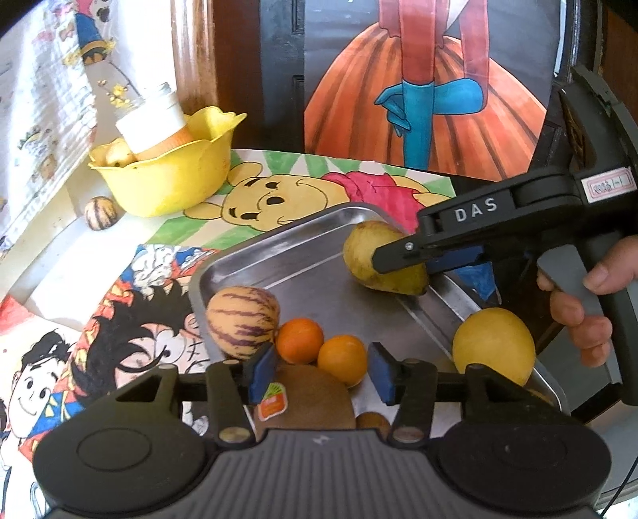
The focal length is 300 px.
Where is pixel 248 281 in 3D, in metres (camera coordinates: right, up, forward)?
(-0.064, -0.004, 0.255)

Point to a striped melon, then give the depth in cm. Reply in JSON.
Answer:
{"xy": [242, 319], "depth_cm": 17.5}

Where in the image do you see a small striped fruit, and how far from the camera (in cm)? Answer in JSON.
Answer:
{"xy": [101, 212], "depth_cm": 30.7}

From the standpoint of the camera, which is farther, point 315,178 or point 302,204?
point 315,178

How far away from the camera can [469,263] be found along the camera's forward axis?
0.212 metres

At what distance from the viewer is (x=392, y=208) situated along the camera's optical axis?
357mm

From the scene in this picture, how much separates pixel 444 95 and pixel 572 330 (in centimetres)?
60.6

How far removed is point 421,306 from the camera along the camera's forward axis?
0.757 ft

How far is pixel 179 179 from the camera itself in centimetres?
29.0

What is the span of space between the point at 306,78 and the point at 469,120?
38.8 cm

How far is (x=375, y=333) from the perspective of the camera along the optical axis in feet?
0.710

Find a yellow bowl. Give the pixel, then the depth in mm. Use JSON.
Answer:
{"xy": [176, 187], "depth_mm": 296}

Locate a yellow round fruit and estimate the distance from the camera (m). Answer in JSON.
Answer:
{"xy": [493, 345], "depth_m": 0.153}

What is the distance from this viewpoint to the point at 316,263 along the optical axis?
0.877 ft

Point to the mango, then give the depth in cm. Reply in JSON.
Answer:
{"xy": [367, 259], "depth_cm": 21.4}

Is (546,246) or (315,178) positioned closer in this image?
(546,246)

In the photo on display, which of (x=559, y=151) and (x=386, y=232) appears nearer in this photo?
(x=386, y=232)

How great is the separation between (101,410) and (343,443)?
0.207ft

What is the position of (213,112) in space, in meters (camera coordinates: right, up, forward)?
(-0.165, 0.253, 0.381)

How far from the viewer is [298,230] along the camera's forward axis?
0.286 m

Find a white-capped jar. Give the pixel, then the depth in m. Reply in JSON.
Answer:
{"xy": [150, 119], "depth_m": 0.256}

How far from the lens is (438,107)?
549 millimetres

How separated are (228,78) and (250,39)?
138 mm
